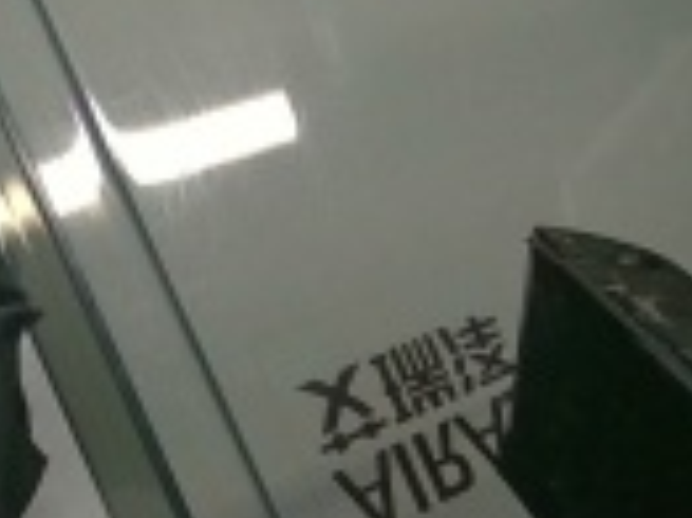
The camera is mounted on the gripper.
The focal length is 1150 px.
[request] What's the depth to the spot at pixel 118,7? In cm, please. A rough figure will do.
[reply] 14
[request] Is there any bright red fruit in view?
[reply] No, there is no red fruit in view.
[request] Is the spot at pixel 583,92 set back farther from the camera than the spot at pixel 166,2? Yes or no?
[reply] Yes
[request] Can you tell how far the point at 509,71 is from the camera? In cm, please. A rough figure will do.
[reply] 17
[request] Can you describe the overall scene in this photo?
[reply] The photo shows a blurry close-up of a smooth, greyish, shiny surface with a bright reflection and dark printed characters that appear upside down. Dark gripper-like parts show at the left and right edges. Thin dark lines run diagonally down the left side.
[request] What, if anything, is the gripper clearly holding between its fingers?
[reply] The gripper isn't clearly holding anything, though whether it touches the grey surface can't be told.
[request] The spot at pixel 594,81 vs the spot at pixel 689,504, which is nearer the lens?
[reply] spot at pixel 689,504
